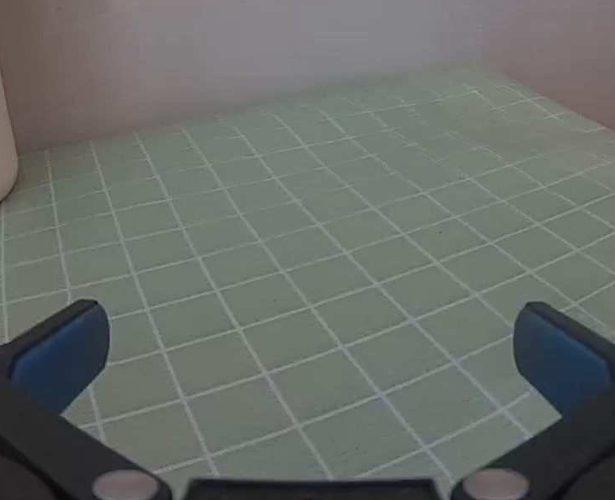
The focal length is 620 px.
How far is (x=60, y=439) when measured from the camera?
0.067 metres

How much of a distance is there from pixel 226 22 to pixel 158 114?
9.9cm

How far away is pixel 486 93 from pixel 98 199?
0.353 metres

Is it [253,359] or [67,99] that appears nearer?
[253,359]

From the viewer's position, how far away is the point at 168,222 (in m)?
0.378

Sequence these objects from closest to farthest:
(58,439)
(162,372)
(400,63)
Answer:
(58,439), (162,372), (400,63)

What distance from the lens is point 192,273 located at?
1.091ft

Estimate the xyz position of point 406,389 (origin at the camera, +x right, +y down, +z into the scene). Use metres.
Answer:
(0.041, 0.059, 0.255)

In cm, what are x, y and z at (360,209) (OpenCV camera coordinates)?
(3.2, -2.5, 38.2)

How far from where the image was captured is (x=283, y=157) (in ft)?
1.462

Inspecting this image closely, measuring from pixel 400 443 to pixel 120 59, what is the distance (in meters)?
0.395

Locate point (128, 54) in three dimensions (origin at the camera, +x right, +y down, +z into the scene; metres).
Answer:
(-0.150, -0.160, 0.488)

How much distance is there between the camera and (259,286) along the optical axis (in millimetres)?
320

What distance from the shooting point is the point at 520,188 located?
15.35 inches

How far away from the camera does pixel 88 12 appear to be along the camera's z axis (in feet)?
1.500

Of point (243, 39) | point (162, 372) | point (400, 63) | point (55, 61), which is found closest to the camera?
point (162, 372)

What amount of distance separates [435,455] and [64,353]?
0.514 feet

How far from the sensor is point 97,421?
0.244 meters

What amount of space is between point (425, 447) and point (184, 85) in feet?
1.295

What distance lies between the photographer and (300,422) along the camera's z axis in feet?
0.799

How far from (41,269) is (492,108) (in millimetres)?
385

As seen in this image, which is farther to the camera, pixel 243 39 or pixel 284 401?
pixel 243 39
